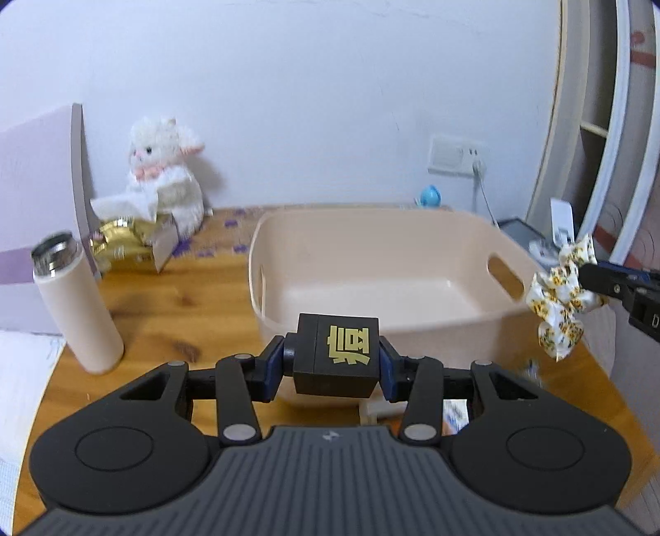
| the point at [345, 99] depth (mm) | 555 |
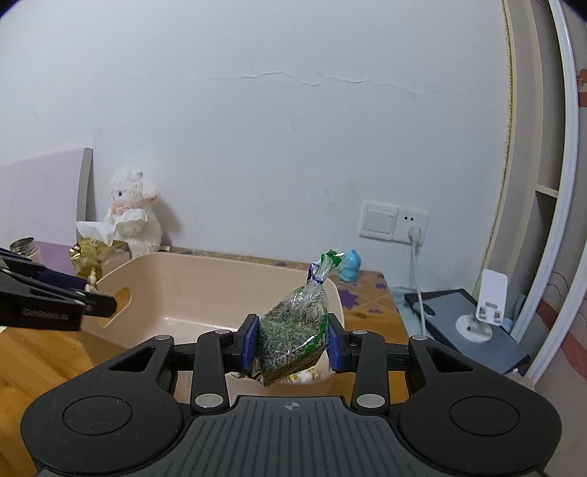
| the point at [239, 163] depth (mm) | 614 |
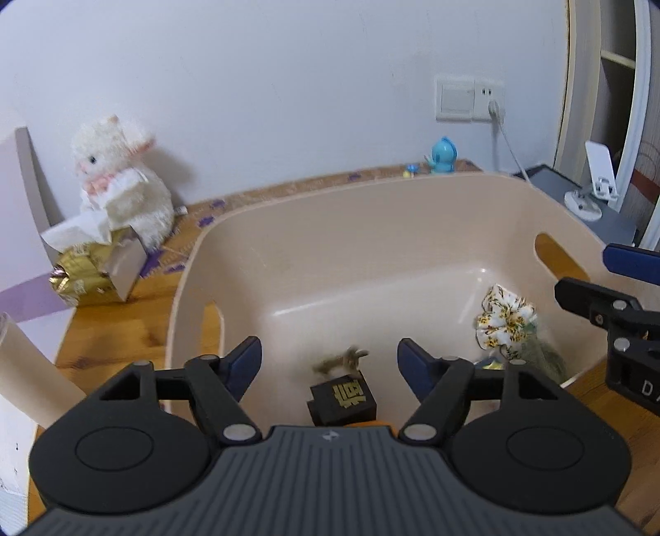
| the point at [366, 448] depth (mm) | 54 |
